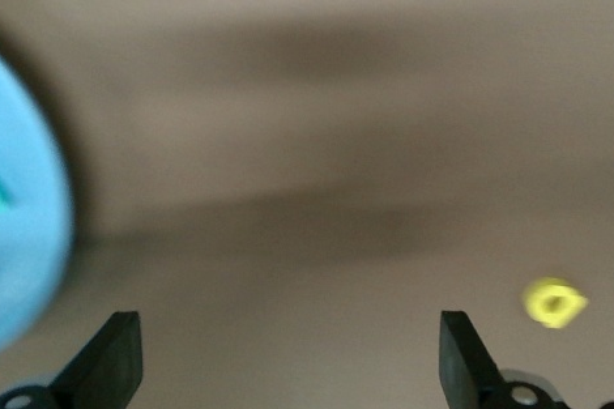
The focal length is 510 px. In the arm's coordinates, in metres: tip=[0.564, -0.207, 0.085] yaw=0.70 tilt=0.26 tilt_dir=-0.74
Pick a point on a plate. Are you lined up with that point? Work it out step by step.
Plate: pixel (8, 139)
Spot straight below the gripper: (296, 196)
Offset right in the image ≈ -0.126 m
Offset up in the image ≈ 0.038 m
Image right, in the arm's axes = (cos(yaw), sin(yaw)) = (cos(0.70), sin(0.70)) = (0.765, 0.644)
Image up, in the arm's axes = (-sin(yaw), cos(yaw)) = (-0.644, 0.765)
Move = offset right × image right + offset up × image up = -0.126 × (0.765, 0.644) + 0.038 × (-0.644, 0.765) = (-0.121, -0.052) m
Target = tip + move = (0.564, -0.207) + (-0.121, -0.052) = (0.443, -0.259) m
Length of the move = √((-0.121)² + (-0.052)²) = 0.132 m
Lined up (within 0.02 m)? 0.132 ≥ 0.02, so no
